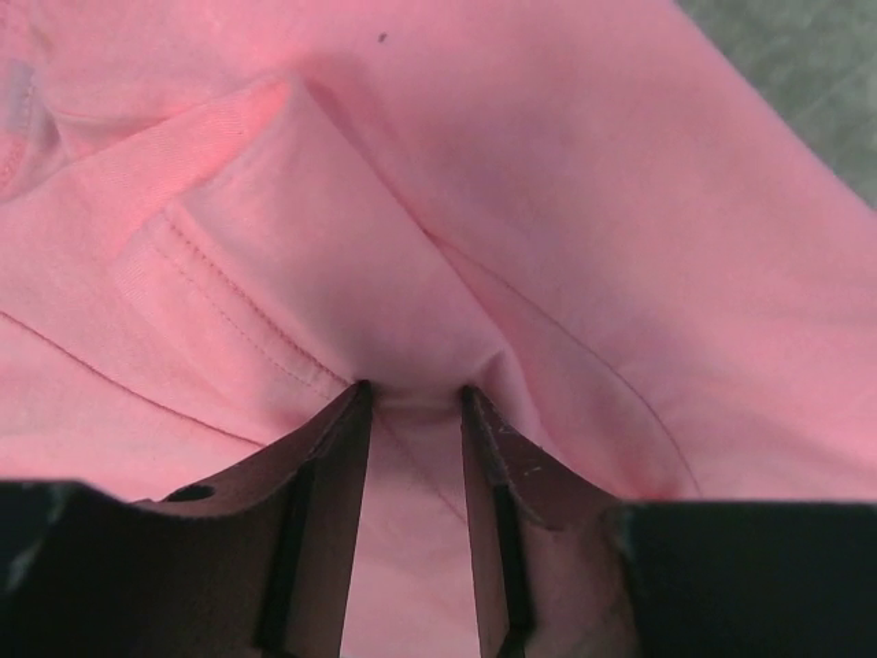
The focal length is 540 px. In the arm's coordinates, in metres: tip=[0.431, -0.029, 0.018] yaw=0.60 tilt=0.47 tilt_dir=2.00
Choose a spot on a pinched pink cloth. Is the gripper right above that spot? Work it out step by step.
Pinched pink cloth: at (276, 202)
Going straight down, the gripper lands at: (414, 391)
Error right in the picture ≈ -0.033 m
Error up in the picture ≈ 0.053 m
Picture right, in the arm's axes = (cos(yaw), sin(yaw)) = (cos(0.60), sin(0.60)) = (0.825, 0.565)
Picture up, in the arm's axes = (-sin(yaw), cos(yaw)) = (-0.565, 0.825)
Move = error right * picture right + error up * picture up = -0.033 * (0.825, 0.565) + 0.053 * (-0.565, 0.825) = (-0.057, 0.025) m
Target = tip + move = (0.431, -0.029) + (-0.057, 0.025) = (0.374, -0.004) m
Length of the move = sqrt((-0.057)^2 + 0.025^2) = 0.062 m
Lined up (within 0.02 m)? 0.062 >= 0.02, so no
